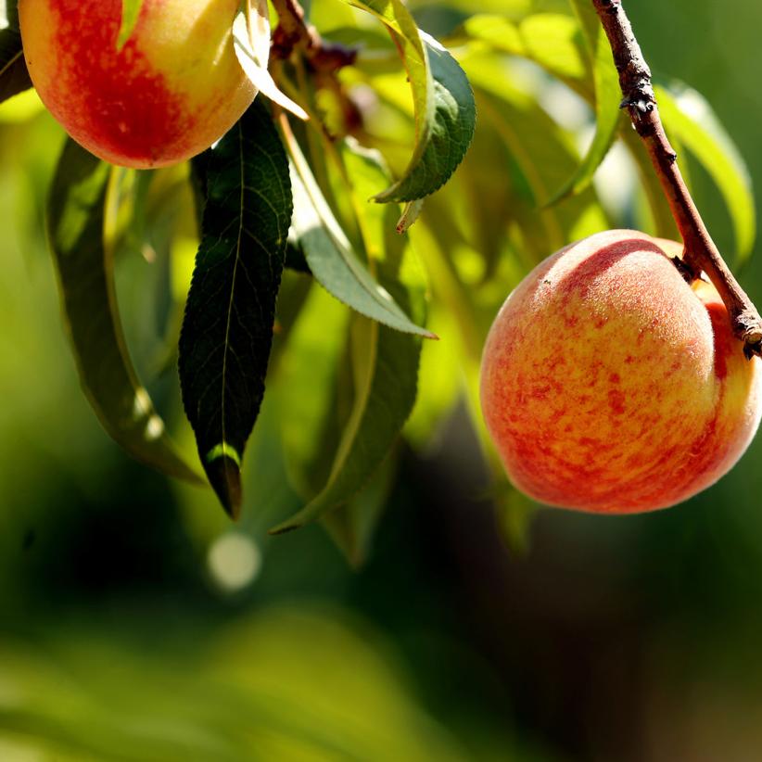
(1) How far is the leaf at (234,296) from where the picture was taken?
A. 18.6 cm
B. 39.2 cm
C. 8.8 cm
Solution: B. 39.2 cm
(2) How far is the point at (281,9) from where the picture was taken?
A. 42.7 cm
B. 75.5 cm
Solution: A. 42.7 cm
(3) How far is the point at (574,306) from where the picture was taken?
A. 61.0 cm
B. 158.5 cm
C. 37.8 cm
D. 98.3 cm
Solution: C. 37.8 cm
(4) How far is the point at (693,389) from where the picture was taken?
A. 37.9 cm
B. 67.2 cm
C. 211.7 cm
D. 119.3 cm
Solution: A. 37.9 cm
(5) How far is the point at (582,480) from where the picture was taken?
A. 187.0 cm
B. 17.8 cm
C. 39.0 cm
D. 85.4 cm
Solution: C. 39.0 cm
